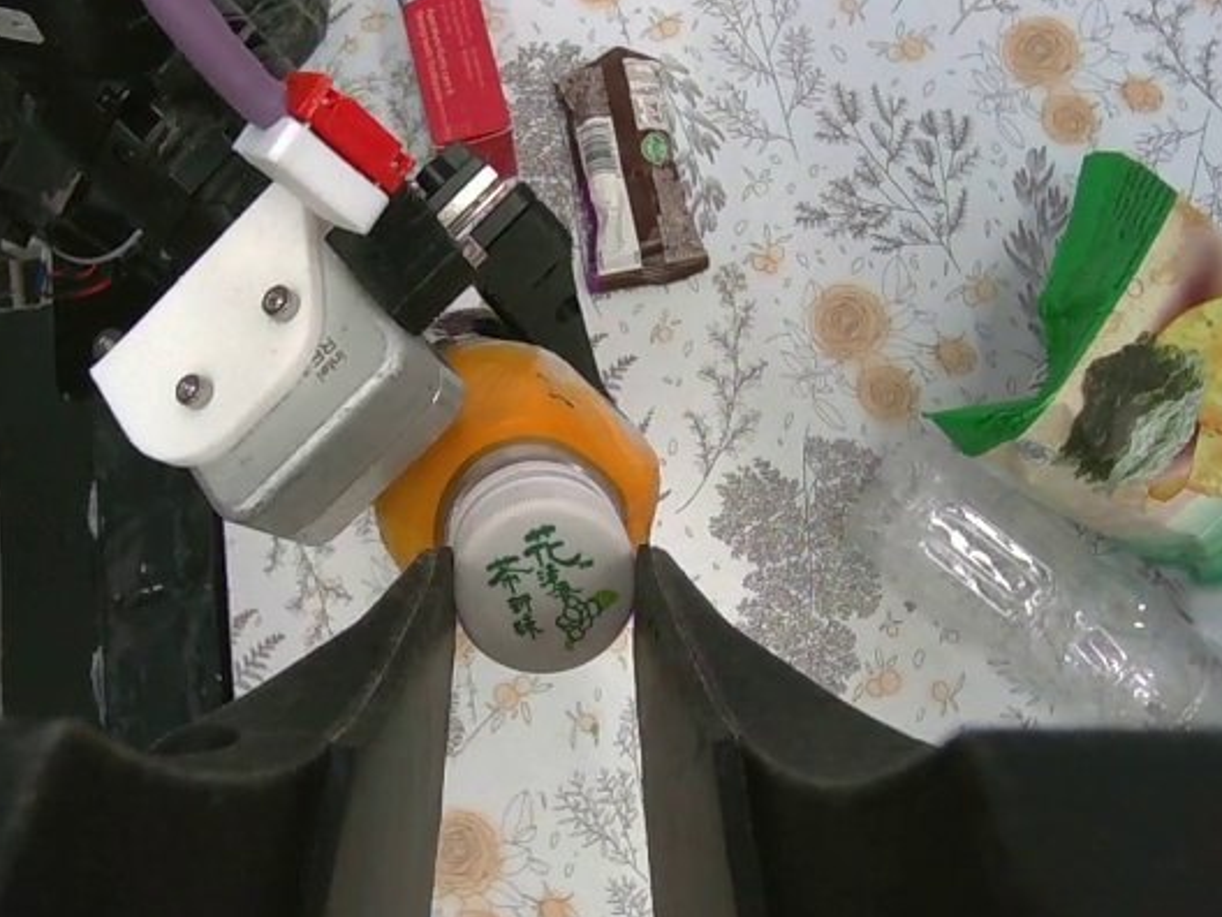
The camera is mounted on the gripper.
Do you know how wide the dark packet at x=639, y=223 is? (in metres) 0.050 metres.
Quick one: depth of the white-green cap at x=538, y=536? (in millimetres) 142 millimetres.
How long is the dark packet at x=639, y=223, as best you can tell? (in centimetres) 12.3 centimetres.
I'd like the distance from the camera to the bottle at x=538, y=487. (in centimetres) 14.5 centimetres.
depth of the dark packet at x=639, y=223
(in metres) 0.465 metres.
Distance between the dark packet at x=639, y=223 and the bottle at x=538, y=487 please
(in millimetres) 345 millimetres.
